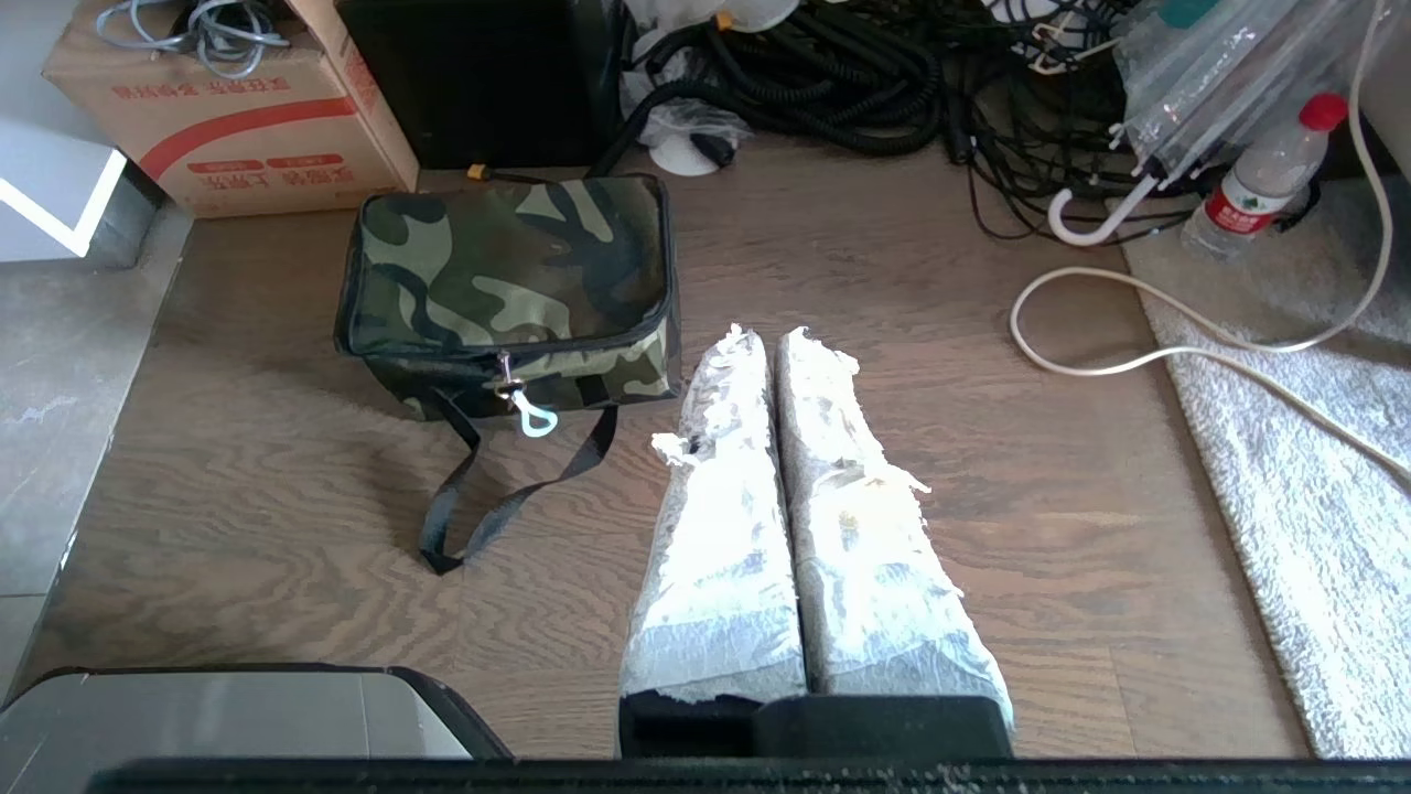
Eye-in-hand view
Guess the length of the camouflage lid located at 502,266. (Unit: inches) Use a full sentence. From one end to the other, the camouflage lid located at 502,266 is roughly 12.2 in.
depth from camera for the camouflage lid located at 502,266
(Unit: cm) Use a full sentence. In this image, the depth of the camouflage lid located at 502,266 is roughly 67.7 cm.
